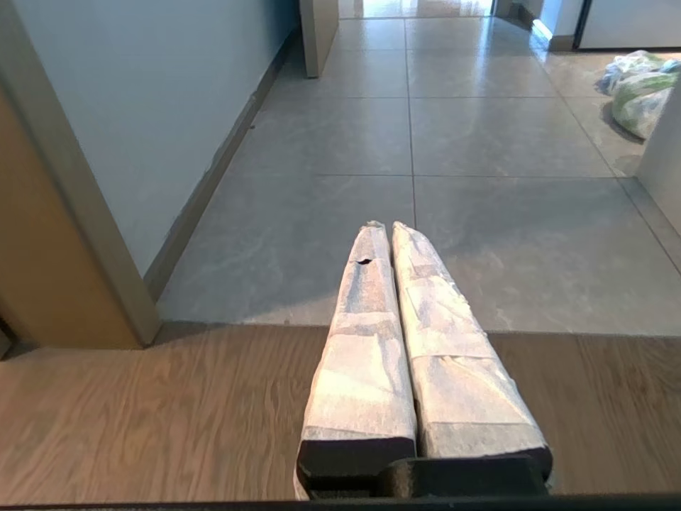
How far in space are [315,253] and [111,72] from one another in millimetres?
577

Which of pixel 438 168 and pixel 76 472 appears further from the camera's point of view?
pixel 438 168

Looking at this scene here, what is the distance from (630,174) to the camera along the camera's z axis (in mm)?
1380

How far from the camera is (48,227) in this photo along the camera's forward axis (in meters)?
0.757

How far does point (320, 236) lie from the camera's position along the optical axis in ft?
3.988

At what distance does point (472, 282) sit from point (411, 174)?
19.52 inches

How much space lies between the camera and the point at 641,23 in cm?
211.0

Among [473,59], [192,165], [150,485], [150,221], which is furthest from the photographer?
[473,59]

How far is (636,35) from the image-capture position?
7.026ft

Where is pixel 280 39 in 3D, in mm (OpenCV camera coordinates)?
(-288, -1040, 2239)

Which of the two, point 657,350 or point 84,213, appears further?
point 657,350

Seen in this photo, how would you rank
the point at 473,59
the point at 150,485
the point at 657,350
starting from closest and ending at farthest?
the point at 150,485, the point at 657,350, the point at 473,59

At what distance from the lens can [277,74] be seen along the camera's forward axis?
212.7 centimetres

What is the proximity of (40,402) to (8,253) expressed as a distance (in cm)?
28.5

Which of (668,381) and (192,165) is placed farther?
(192,165)

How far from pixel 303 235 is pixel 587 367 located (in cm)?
71.9

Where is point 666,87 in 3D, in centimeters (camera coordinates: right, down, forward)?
(108.5, -55.9, 151.9)

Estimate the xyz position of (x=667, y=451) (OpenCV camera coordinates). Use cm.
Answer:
(54.0, 32.4, 74.4)

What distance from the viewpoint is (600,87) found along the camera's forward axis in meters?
1.881

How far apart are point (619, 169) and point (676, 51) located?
1267 mm

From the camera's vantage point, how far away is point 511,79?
1981mm

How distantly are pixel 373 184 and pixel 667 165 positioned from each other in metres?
0.790

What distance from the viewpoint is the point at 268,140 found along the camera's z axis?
164.5cm
